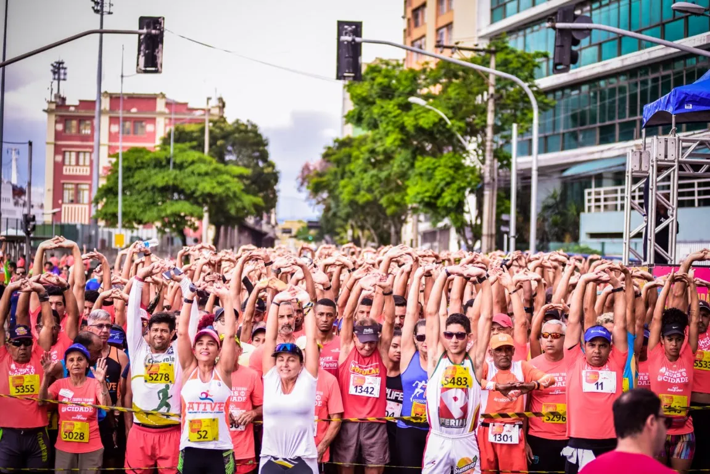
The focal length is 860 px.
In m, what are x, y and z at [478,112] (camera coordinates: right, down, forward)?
(4.49, -4.52, 31.08)

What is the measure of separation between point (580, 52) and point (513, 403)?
29.7 metres

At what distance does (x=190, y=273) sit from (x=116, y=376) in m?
3.29

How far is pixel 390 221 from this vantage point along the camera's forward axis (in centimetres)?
4728

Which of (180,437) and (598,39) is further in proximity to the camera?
(598,39)

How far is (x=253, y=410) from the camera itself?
7.40 meters

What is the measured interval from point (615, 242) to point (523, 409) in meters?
24.3

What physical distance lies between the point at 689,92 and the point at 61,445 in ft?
33.7

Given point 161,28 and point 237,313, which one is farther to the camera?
point 161,28

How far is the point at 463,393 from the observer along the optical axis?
6.84m

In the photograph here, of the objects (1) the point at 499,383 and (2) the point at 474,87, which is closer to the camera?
(1) the point at 499,383

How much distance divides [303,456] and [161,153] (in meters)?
45.1

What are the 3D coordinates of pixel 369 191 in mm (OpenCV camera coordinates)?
(773, -2367, 44844)

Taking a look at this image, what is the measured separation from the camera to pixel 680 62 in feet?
93.8

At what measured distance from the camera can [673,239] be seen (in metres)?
14.4

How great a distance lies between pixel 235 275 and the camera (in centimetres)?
872

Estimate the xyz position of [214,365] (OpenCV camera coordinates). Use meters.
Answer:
(-1.15, 1.06, 7.07)

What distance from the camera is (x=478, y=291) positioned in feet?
31.3

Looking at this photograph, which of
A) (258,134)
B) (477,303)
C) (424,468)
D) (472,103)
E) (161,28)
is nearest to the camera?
(424,468)

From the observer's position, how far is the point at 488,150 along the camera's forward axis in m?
23.0

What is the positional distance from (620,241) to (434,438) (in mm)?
25131

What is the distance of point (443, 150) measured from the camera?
115ft

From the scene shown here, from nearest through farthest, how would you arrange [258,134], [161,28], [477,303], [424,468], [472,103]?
[424,468] → [477,303] → [161,28] → [472,103] → [258,134]
